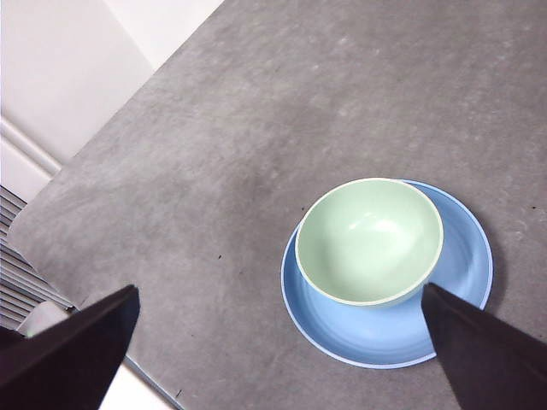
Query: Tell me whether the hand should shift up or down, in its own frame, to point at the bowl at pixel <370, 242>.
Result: Down
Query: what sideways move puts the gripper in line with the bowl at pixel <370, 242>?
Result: Right by 9.5cm
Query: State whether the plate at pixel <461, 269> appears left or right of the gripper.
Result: Right
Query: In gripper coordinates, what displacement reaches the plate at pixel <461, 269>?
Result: Right by 16.9cm, down by 11.6cm, forward by 21.0cm
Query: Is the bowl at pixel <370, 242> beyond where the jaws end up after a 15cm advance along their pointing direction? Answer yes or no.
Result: Yes
